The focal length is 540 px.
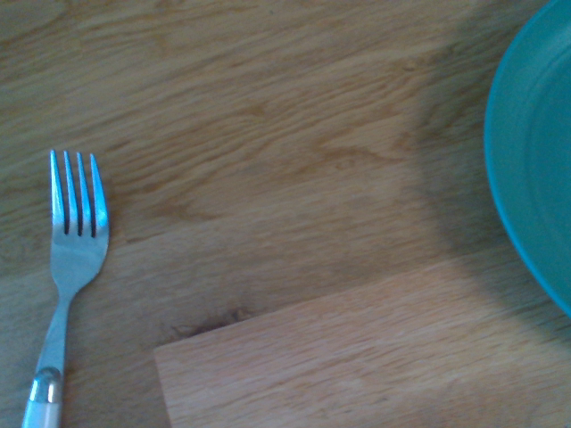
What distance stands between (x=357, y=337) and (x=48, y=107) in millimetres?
191

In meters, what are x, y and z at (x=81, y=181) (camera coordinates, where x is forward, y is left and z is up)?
(0.262, 0.098, 0.016)

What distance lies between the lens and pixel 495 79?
0.239m

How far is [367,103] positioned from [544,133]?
0.270 ft

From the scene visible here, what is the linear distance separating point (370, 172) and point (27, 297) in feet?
0.566

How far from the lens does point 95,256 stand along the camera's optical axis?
10.08 inches

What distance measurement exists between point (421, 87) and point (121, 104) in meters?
0.150

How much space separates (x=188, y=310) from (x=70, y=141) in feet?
0.345

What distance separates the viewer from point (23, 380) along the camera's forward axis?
0.812ft

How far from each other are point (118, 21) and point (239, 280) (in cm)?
15.2

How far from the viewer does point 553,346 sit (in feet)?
0.778

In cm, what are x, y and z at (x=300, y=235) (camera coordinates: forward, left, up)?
(25.5, -0.7, -1.0)

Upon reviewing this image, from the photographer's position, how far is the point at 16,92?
281mm

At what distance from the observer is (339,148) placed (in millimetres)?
264

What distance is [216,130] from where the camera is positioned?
26.9 cm

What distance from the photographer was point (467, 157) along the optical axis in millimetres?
258

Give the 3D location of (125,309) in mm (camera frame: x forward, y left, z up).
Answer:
(252, 74, -44)

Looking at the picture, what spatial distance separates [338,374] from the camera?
0.240m
